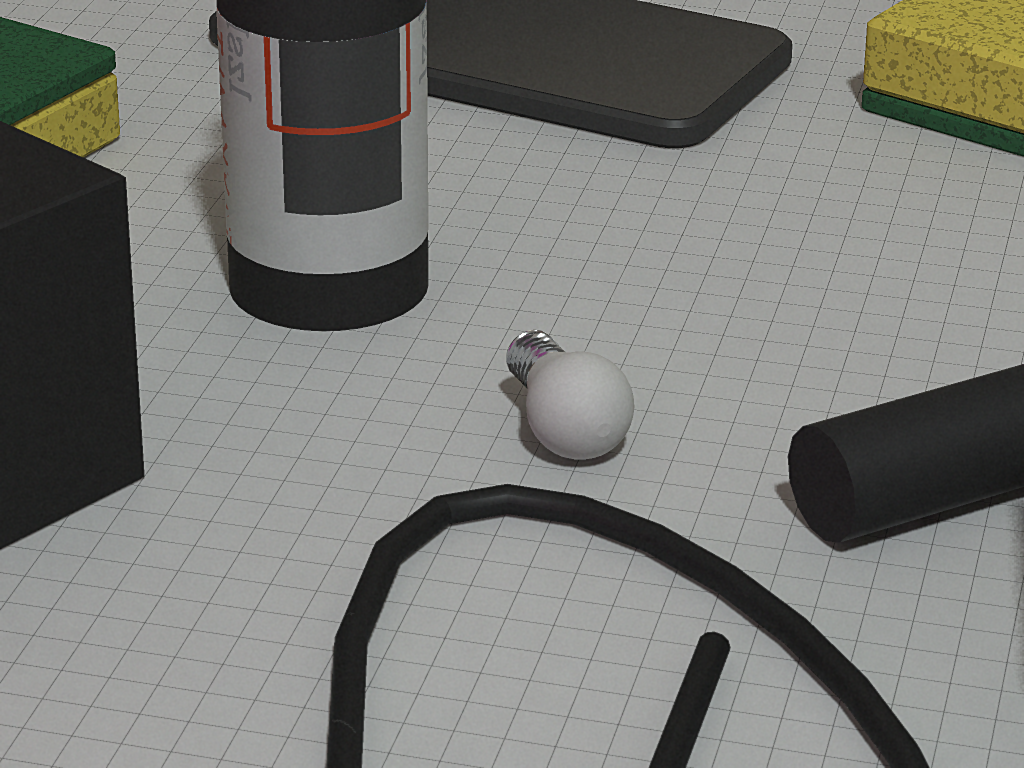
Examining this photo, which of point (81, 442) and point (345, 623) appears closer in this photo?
point (345, 623)

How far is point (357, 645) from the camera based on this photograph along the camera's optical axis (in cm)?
58.2

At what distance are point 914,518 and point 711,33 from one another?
25.0 centimetres

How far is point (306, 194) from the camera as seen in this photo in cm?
68.9

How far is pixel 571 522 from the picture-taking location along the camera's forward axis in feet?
2.068

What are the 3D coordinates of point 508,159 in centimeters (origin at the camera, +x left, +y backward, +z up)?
(0.1, -78.9, 5.8)

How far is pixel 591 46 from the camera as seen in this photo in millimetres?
834

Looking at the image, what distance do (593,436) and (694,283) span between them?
0.096 m

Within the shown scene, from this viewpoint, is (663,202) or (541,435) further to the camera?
(663,202)

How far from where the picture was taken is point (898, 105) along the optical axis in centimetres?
80.9

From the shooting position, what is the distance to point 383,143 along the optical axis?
0.688 meters

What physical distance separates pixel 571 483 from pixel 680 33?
231 mm

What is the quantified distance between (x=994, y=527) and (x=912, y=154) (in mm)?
184

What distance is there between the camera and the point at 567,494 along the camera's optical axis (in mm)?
631

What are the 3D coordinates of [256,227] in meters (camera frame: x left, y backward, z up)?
(0.059, -0.699, 0.036)

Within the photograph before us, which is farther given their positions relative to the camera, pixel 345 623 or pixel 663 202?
pixel 663 202

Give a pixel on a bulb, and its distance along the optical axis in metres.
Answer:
[571, 396], 0.642 metres

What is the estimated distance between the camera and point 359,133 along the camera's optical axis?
68.4 centimetres
